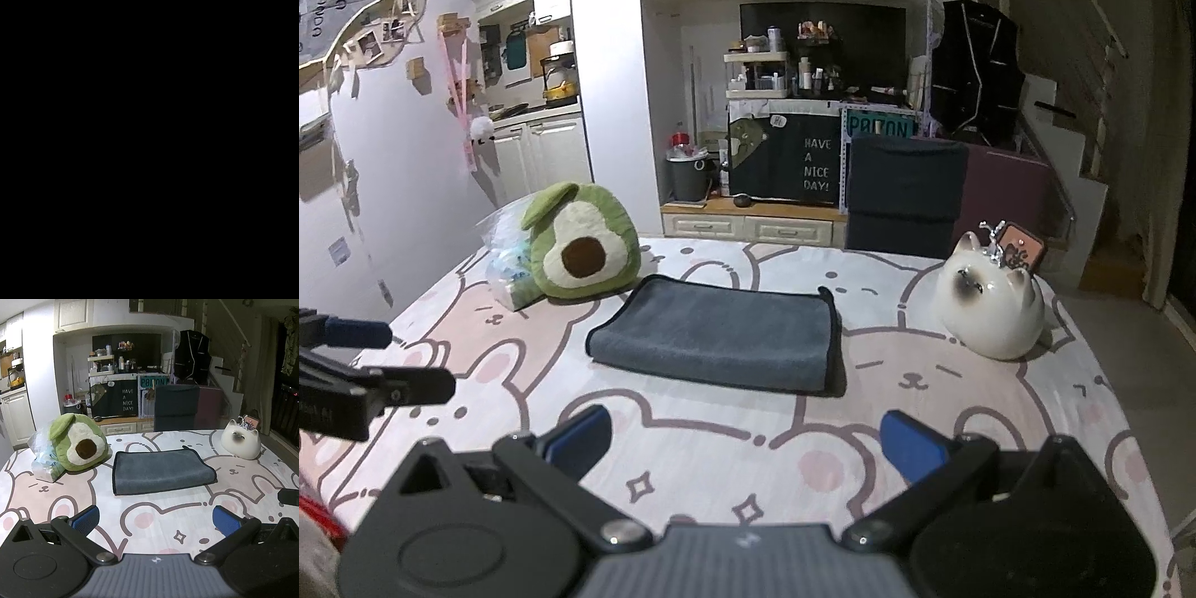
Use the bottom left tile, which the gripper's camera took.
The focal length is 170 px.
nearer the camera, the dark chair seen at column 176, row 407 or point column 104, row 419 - The dark chair seen at column 176, row 407.
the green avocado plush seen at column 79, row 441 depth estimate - 505 mm.
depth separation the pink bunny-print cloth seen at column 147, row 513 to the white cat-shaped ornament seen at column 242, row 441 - 191 mm.
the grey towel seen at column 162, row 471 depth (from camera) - 515 mm.
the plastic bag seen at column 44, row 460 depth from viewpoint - 454 mm.
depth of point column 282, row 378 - 2119 mm.
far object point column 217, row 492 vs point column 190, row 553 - Point column 217, row 492.
